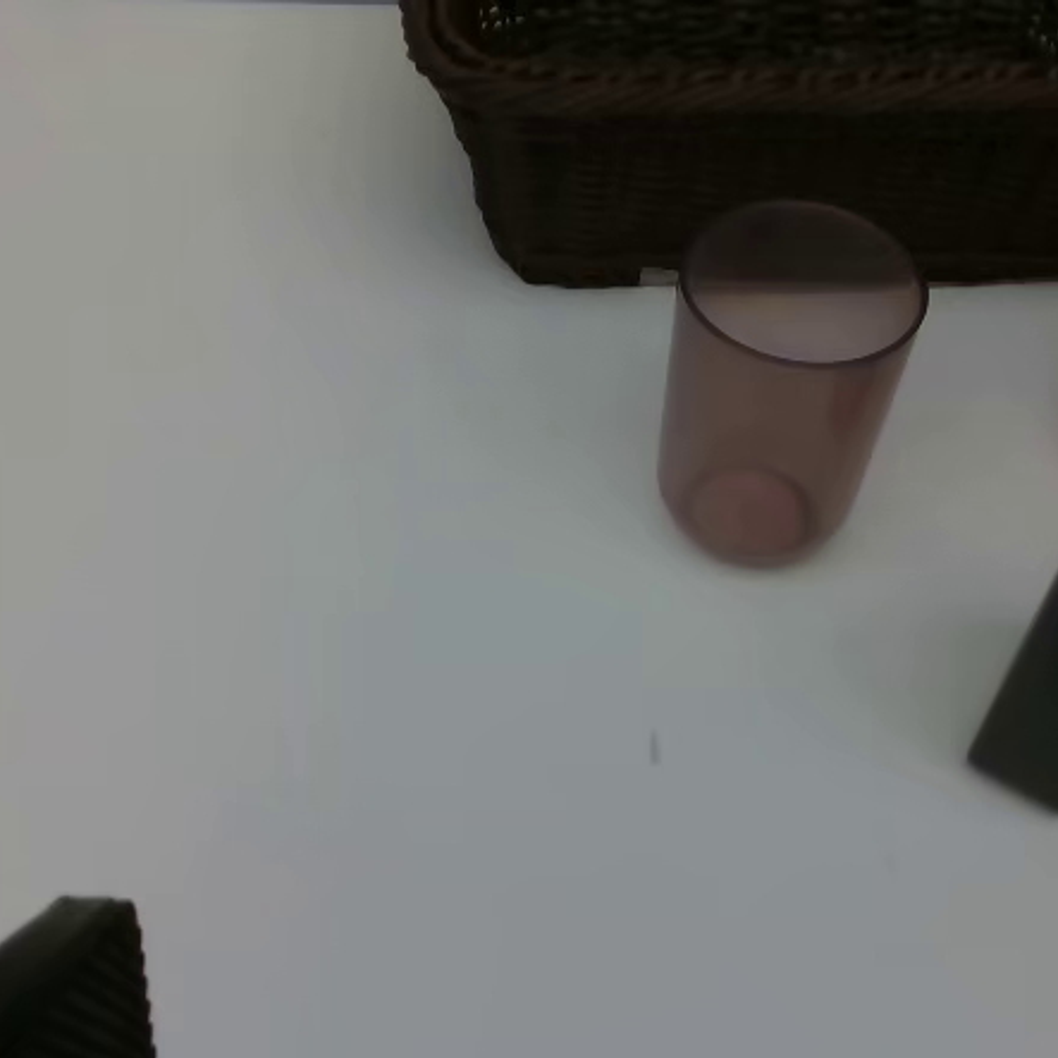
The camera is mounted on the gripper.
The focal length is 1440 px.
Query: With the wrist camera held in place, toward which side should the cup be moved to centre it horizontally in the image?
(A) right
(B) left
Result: (B)
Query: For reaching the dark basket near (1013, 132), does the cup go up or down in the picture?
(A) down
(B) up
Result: (B)
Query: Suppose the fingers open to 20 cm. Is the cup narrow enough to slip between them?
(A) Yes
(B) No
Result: (A)
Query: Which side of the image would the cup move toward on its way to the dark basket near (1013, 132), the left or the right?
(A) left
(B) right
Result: (B)
